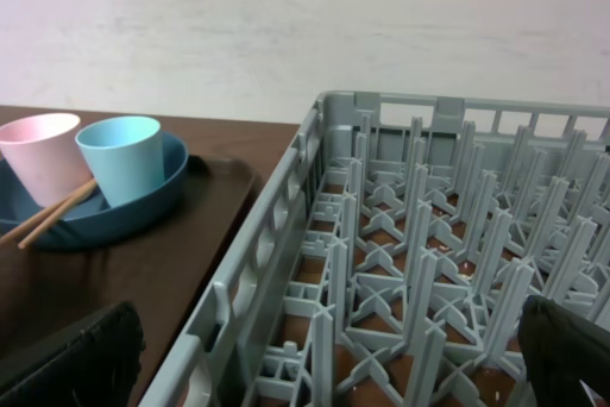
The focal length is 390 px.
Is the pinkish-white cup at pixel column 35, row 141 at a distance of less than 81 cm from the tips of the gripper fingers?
yes
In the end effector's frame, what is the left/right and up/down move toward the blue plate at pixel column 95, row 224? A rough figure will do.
left 20 cm, down 9 cm
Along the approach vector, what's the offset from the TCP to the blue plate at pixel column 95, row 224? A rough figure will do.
22 cm
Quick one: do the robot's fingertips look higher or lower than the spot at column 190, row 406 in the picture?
higher
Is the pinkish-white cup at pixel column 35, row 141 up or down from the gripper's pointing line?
down
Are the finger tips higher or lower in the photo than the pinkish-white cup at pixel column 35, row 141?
lower
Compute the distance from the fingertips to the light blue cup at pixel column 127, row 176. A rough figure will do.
33 cm
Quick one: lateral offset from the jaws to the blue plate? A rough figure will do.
left 20 cm
